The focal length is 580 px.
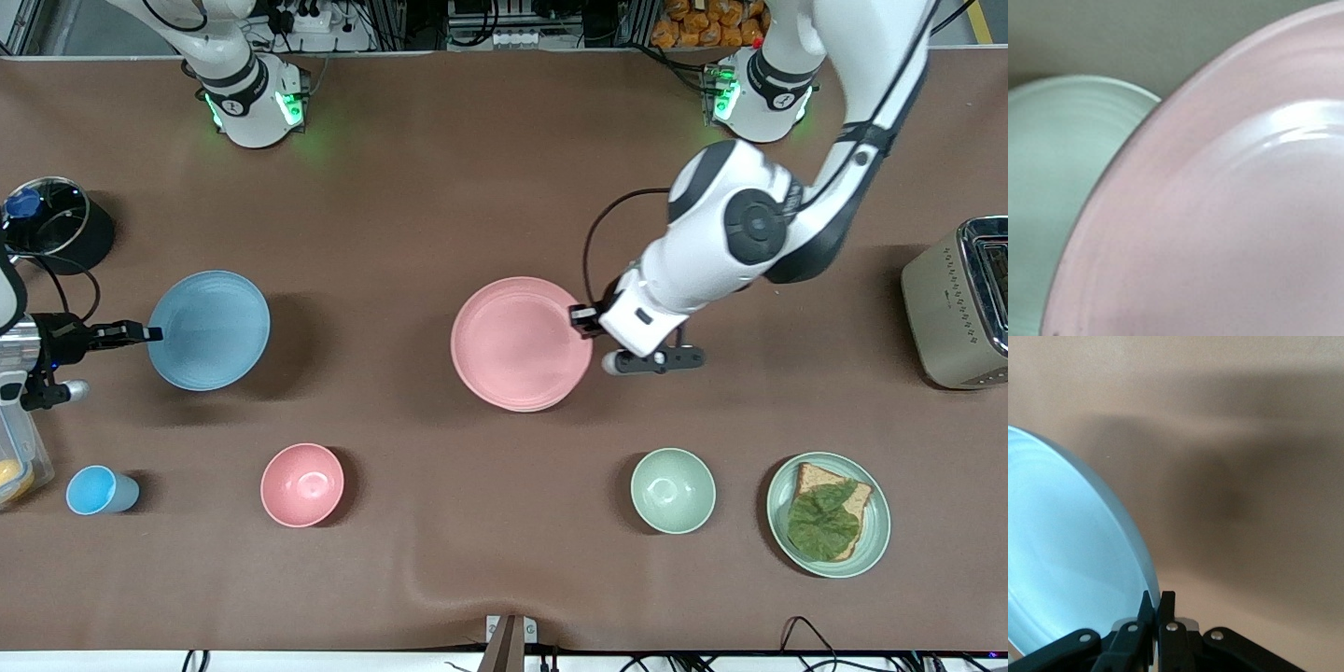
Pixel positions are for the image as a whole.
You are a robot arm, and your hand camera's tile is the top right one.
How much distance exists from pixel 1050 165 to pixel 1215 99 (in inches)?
7.82

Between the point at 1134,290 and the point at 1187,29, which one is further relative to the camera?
the point at 1187,29

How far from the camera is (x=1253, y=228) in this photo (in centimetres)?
18.9

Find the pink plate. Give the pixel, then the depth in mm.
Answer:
(1314, 260), 201 mm

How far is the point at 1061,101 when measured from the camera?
1.090ft

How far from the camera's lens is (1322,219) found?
198mm

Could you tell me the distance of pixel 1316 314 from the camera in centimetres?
20.6

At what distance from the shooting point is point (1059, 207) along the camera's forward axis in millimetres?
351

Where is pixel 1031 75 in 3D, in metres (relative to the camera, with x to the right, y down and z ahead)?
(-0.088, -0.056, 0.345)

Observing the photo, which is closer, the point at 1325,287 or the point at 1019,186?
the point at 1325,287

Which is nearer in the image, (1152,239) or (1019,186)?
(1152,239)

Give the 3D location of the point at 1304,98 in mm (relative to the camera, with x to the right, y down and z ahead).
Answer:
(37, -20, 179)

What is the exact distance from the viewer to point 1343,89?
0.183 m

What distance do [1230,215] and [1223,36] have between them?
0.238 m

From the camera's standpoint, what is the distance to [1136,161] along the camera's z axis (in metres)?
0.157

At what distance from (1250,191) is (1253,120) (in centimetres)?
2.3

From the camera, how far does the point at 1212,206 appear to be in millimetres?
180

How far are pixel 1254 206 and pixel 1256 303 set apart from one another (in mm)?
34
